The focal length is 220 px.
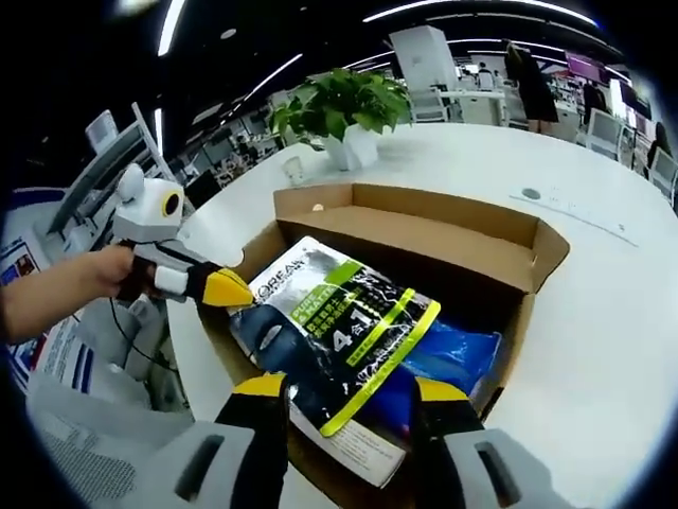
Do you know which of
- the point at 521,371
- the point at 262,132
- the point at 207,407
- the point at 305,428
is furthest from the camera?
the point at 262,132

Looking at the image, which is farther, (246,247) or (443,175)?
(443,175)

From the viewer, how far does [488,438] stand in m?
0.045

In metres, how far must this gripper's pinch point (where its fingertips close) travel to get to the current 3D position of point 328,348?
0.031

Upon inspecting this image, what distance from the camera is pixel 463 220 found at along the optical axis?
0.258m

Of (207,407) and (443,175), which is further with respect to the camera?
(443,175)

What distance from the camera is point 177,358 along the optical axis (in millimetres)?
296

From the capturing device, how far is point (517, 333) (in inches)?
3.61

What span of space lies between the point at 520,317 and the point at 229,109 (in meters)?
7.043

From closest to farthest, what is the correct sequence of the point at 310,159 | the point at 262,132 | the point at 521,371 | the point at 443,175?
1. the point at 521,371
2. the point at 443,175
3. the point at 310,159
4. the point at 262,132

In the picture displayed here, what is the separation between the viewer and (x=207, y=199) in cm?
210.0

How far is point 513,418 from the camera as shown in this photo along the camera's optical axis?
11.6cm

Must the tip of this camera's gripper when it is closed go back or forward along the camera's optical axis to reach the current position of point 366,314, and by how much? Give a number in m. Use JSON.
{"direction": "forward", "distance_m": 0.026}

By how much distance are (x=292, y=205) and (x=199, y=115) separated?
20.270 ft

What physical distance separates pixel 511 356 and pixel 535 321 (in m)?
0.132

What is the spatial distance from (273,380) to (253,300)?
0.117 metres

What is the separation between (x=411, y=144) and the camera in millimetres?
629

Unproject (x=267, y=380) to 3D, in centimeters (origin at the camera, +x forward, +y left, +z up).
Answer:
(9.6, 3.9, -5.2)

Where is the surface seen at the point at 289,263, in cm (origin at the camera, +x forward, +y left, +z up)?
(21.4, 5.7, 0.9)

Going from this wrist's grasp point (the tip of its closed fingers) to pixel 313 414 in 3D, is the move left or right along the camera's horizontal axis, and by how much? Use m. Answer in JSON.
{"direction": "left", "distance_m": 0.033}

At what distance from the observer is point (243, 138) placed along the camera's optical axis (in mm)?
5011

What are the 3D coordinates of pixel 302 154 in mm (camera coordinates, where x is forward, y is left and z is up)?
(1051, 242, 628)

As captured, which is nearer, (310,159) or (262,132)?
(310,159)

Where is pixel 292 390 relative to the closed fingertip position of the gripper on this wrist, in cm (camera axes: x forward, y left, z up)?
(0.7, 4.9, -2.5)

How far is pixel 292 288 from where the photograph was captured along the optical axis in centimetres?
19.1

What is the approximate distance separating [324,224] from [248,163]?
18.735 ft

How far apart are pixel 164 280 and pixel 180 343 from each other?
0.269m
